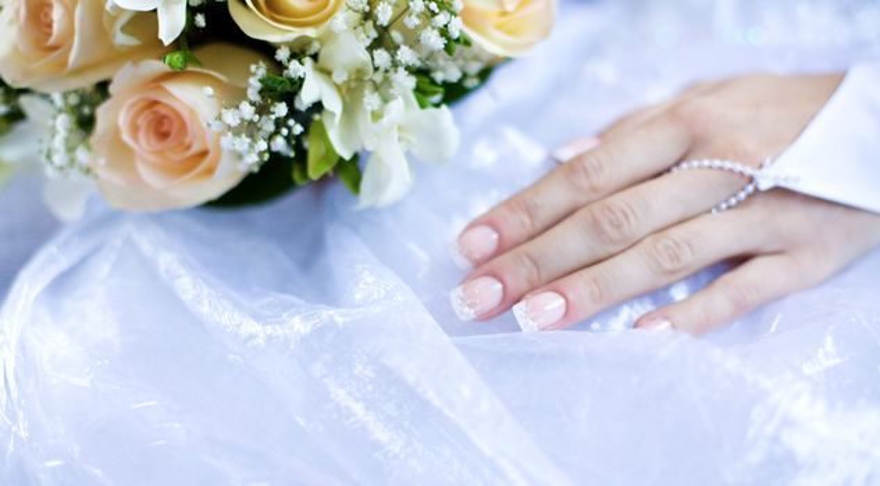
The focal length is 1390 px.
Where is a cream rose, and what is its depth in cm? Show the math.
Pixel: (168, 132)
Opposite edges: (114, 206), (234, 46)
Apparent size = sqrt((234 - 114)^2 + (206 - 46)^2) = 200 px
Actual size ≈ 6.2 cm
Depth = focal length * actual size / apparent size = 1390 * 6.2 / 200 = 43.1 cm
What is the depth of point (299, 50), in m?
0.419
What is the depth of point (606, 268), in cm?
44.9
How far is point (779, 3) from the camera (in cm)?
61.0
